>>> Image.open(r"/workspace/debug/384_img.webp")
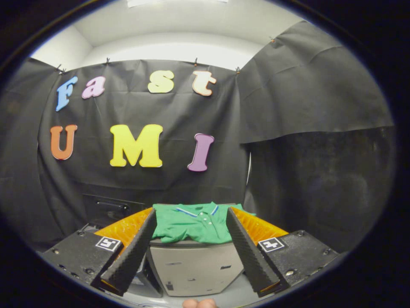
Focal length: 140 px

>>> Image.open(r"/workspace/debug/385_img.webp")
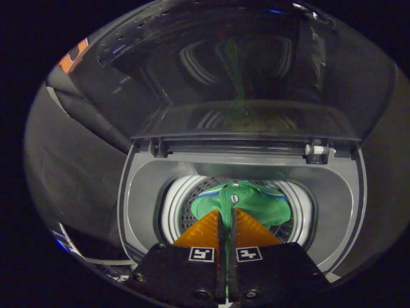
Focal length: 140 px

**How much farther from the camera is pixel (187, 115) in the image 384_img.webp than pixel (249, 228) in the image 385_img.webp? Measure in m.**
0.776 metres.

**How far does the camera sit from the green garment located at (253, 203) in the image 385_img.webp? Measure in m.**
0.129 metres.

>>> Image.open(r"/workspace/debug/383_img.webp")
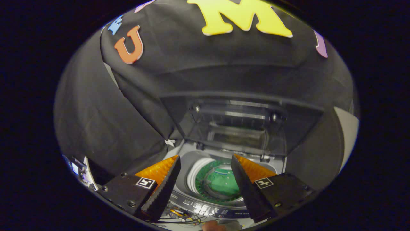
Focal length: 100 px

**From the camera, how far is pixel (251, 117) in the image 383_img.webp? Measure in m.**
0.166 metres.

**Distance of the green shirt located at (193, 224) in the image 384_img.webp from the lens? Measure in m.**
0.387 metres.

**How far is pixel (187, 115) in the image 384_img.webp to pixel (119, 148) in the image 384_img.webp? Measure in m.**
0.511 metres.

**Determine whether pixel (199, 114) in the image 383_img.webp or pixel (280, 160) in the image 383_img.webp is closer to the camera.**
Pixel (199, 114) in the image 383_img.webp.

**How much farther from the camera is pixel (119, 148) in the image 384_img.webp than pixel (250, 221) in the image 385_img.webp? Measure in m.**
0.647 metres.

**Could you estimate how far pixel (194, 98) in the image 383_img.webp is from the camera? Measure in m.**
0.173 metres.

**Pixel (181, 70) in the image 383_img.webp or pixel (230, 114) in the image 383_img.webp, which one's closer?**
Pixel (230, 114) in the image 383_img.webp.

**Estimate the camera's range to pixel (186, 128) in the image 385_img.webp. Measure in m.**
0.172 metres.

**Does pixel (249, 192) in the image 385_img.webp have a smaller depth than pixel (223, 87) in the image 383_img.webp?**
Yes.

